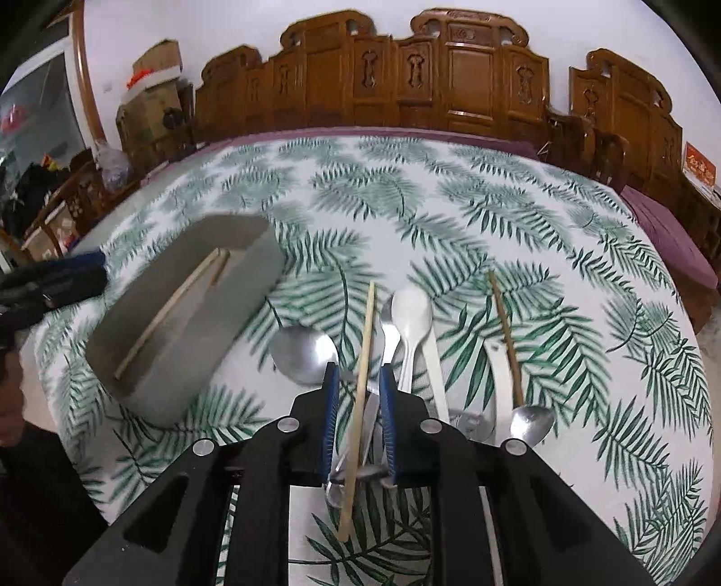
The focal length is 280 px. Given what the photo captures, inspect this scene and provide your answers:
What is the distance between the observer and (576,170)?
1.593 ft

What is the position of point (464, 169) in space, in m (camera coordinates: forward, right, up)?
(0.419, 0.184, 0.235)

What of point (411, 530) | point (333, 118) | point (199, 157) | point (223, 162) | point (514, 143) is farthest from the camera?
point (333, 118)

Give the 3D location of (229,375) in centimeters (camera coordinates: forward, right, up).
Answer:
(19.6, -10.1, -5.6)

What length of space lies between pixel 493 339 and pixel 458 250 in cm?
11.0

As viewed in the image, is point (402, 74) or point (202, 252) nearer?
point (202, 252)

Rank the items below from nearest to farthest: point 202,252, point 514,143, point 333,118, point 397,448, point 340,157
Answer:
point 397,448 → point 202,252 → point 340,157 → point 514,143 → point 333,118

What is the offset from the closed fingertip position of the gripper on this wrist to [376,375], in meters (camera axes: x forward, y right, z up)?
(0.059, 0.011, -0.013)

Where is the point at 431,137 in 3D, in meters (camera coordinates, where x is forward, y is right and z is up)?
(0.920, 0.282, 0.653)

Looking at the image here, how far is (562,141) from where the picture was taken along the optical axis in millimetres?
585

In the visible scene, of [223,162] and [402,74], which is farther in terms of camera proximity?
[402,74]

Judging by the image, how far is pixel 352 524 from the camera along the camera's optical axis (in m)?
0.122

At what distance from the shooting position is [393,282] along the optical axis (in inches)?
9.73

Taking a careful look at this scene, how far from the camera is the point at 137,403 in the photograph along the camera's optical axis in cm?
13.4

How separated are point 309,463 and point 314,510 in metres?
0.102

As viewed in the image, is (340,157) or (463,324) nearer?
(463,324)

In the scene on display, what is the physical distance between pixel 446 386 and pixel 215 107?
2.023 m

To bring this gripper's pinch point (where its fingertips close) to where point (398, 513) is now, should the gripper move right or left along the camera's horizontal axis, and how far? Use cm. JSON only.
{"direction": "right", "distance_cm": 2.1}

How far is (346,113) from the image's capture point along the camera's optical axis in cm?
110.5

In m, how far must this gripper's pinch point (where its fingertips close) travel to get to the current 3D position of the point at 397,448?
0.056

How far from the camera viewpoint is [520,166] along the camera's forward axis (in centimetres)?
44.1

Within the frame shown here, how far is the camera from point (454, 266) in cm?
25.5

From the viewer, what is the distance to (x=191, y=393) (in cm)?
17.7

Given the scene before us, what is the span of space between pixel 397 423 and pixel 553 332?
0.188 meters

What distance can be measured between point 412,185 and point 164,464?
0.442m

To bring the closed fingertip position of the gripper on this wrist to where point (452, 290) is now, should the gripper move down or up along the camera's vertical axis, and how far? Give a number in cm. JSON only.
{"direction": "up", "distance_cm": 4.9}

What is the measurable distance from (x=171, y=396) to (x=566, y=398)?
0.287 m
